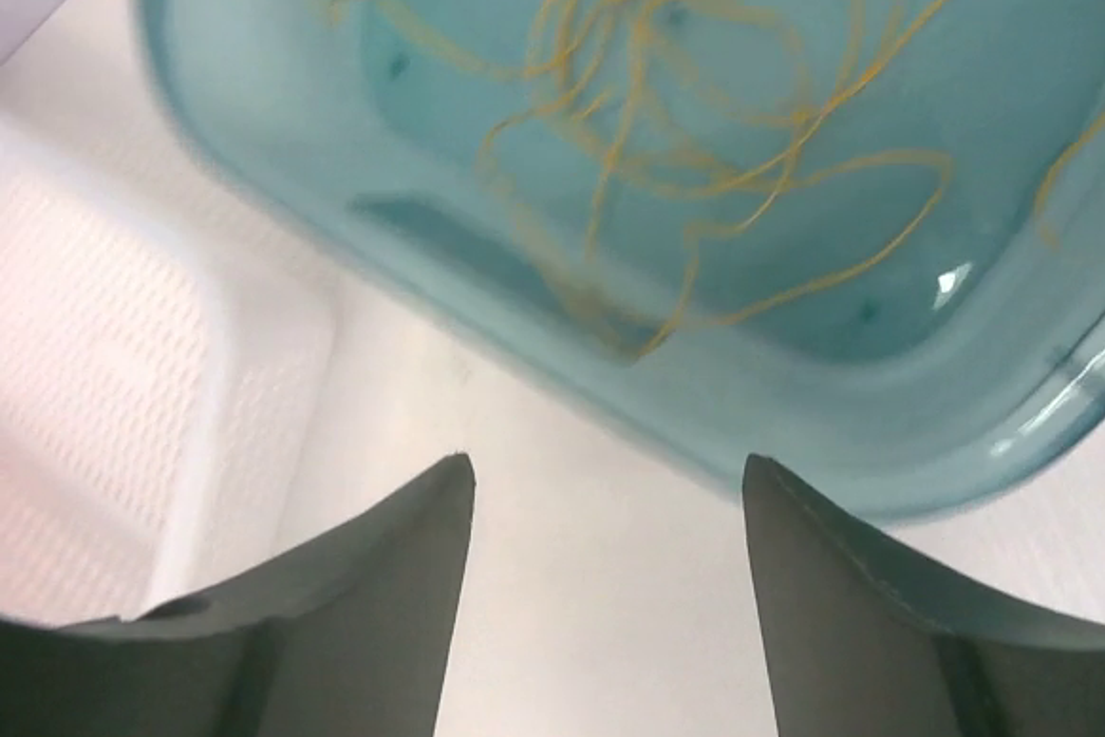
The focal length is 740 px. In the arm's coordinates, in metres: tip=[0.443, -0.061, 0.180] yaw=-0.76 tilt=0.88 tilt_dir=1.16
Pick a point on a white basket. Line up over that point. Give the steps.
White basket: at (162, 361)
Where the gripper would land: (716, 417)
Offset right in the image: about -0.356 m
Offset up in the image: about 0.009 m
Image right, in the arm's axes = (cos(yaw), sin(yaw)) = (cos(-0.76), sin(-0.76)) = (0.725, -0.689)
Image up, in the arm's axes = (-sin(yaw), cos(yaw)) = (0.689, 0.725)
Move = offset right * image right + offset up * image up = -0.356 * (0.725, -0.689) + 0.009 * (0.689, 0.725) = (-0.252, 0.252) m
Target = tip + move = (0.443, -0.061) + (-0.252, 0.252) = (0.191, 0.191) m
Distance to move = sqrt((-0.252)^2 + 0.252^2) = 0.356 m
Lined up to begin with (within 0.02 m)? 0.356 >= 0.02, so no
